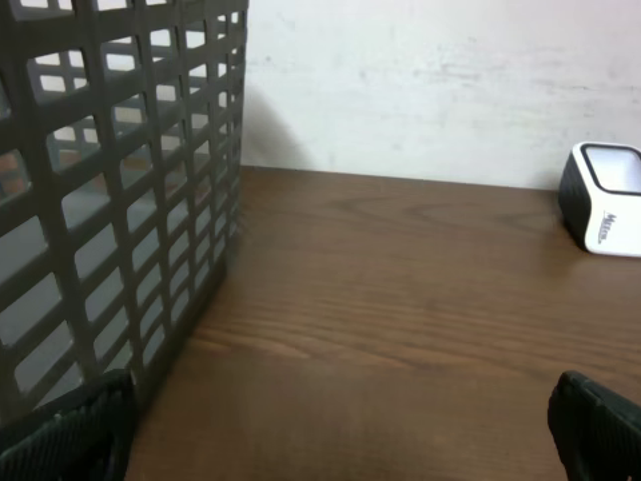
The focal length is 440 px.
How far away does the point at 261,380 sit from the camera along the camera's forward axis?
30.4cm

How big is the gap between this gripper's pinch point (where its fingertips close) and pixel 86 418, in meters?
0.05

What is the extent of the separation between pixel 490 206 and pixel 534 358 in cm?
25.7

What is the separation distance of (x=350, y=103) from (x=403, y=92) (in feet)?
0.22

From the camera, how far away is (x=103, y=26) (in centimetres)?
15.9

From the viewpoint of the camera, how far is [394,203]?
53.6 cm

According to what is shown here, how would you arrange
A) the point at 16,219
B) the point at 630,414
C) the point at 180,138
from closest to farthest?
the point at 630,414 < the point at 16,219 < the point at 180,138

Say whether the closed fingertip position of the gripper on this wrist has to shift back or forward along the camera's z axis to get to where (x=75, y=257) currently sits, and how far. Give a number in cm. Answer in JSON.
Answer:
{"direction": "forward", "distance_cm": 7.5}

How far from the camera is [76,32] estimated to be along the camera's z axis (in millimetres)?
148

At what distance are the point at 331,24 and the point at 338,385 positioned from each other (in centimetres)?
40.3

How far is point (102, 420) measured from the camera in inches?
3.47

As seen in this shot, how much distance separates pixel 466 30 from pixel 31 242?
0.49m

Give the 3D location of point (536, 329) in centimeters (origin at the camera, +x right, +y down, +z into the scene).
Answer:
(18.0, 7.4, 35.3)

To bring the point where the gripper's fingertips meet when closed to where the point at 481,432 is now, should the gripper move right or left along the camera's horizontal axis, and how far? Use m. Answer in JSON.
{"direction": "right", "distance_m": 0.100}

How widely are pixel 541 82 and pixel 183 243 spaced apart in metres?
0.46

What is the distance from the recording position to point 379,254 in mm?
440

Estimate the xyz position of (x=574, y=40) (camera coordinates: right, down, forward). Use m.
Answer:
(0.289, -0.227, 0.476)

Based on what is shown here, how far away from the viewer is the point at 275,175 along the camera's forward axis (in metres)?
0.60

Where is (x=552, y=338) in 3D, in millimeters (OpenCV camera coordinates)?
(189, 80, 343)

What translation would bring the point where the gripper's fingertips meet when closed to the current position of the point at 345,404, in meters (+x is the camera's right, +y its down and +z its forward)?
(0.013, 0.075, 0.193)

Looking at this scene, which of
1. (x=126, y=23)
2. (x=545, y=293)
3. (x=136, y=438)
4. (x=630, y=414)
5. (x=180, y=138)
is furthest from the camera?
(x=545, y=293)

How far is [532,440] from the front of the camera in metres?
0.27

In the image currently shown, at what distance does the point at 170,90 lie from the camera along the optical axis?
0.711 feet

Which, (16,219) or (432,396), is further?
(432,396)

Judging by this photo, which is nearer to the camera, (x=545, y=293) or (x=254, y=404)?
(x=254, y=404)
